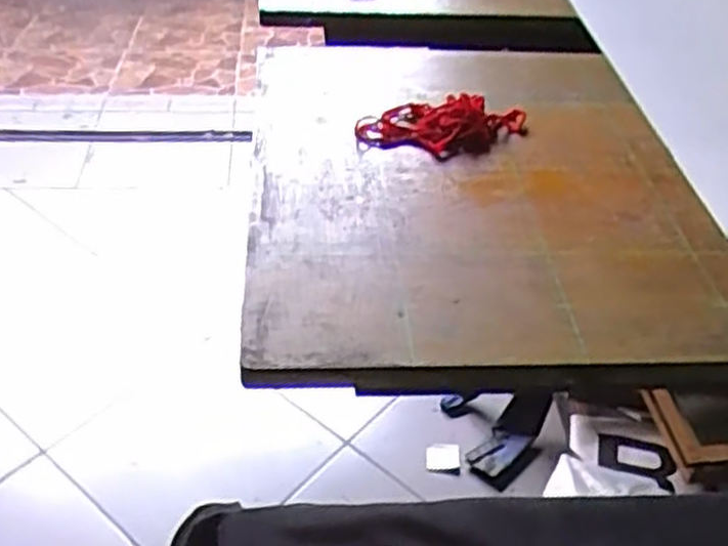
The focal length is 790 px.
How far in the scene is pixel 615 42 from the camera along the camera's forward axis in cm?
75.5

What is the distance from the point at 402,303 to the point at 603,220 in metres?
0.171

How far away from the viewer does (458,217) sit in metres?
0.549

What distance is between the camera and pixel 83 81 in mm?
2453

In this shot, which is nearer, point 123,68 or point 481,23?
point 481,23

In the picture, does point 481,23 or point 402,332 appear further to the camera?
point 481,23

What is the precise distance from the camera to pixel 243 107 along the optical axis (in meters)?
2.323

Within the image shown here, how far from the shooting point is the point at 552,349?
0.454 meters

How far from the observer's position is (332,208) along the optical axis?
543 mm

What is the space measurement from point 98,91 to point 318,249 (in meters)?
2.148

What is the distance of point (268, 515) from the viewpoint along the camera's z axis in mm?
373

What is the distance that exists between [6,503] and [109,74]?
1571 mm

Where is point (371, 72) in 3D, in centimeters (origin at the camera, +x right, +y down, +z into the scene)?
(0.8, -21.7, 85.0)

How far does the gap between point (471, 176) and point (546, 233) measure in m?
0.077

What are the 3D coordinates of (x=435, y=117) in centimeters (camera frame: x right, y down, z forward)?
(5.7, -12.3, 62.4)

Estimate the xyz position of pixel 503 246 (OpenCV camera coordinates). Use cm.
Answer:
(9.2, -1.8, 52.4)

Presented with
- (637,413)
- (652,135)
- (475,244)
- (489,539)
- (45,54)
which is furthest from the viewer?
(45,54)

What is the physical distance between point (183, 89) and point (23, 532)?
1519 mm

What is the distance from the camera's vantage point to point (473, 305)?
0.479 metres

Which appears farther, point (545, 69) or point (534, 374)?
point (545, 69)

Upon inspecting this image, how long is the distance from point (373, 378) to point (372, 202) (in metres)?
0.153

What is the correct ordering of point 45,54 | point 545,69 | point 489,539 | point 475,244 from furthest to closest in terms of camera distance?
point 45,54 > point 545,69 > point 475,244 > point 489,539

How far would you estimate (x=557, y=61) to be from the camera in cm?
73.5
